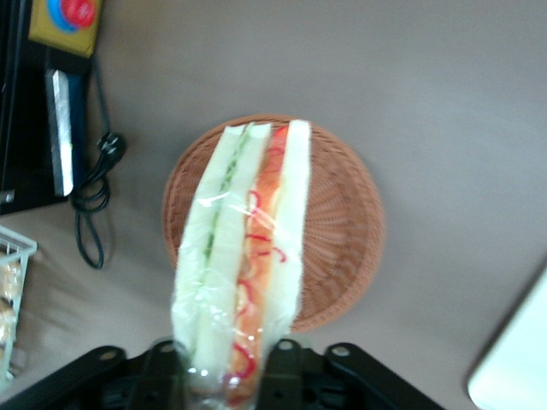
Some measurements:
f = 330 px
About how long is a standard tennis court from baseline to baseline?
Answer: A standard tennis court is about 23.8 metres long.
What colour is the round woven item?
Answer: The round woven item is reddish brown.
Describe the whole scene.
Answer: A black gripper holds a clear-wrapped sandwich over a round woven basket on a grey surface. On the left there is a dark box with a coiled black cable and part of a white wire basket holding some wrapped items. A pale, rounded-edged object is partly visible at the right edge.
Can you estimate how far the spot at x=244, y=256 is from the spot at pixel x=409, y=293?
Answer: 40.4 cm
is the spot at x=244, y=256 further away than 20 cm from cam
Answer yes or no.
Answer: No
